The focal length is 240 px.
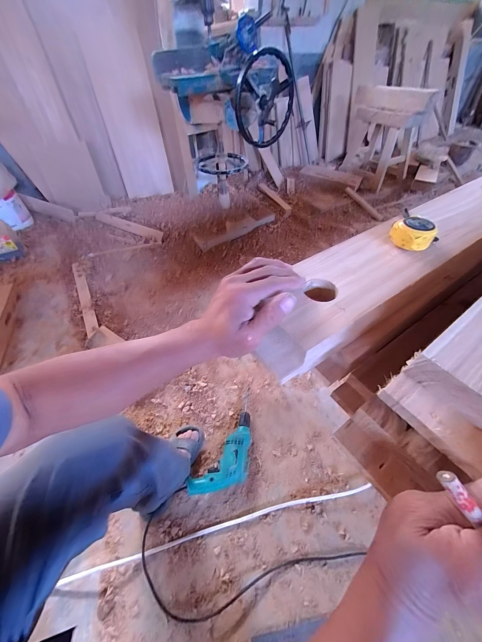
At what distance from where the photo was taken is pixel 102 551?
0.651 m

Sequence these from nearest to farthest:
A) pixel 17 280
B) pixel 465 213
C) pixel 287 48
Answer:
pixel 465 213
pixel 17 280
pixel 287 48

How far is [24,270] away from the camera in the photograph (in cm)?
148.8

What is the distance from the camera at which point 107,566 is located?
62.5 cm

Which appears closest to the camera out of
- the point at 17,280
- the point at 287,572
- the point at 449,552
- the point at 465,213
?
the point at 449,552

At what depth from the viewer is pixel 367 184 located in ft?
6.340

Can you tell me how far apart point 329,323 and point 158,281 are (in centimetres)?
130.8

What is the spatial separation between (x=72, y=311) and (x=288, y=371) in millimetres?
1331

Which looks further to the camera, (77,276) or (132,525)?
(77,276)

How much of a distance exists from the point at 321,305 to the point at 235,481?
0.686 meters

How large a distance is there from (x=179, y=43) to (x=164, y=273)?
3.682ft

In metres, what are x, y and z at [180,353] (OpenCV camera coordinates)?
(-0.073, 0.039, 0.292)

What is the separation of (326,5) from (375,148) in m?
1.022

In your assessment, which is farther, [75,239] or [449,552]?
[75,239]

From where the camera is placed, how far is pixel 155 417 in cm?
89.0

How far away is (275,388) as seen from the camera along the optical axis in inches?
37.83

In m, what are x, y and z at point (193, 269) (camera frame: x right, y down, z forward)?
(-0.301, -0.327, 1.531)

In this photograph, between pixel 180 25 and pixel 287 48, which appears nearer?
pixel 180 25

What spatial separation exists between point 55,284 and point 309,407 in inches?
58.03

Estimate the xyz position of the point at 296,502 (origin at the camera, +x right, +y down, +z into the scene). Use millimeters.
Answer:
(168, 548, 720)

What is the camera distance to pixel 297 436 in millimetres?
842

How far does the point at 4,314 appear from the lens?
112.9 cm

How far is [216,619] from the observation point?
0.580 metres
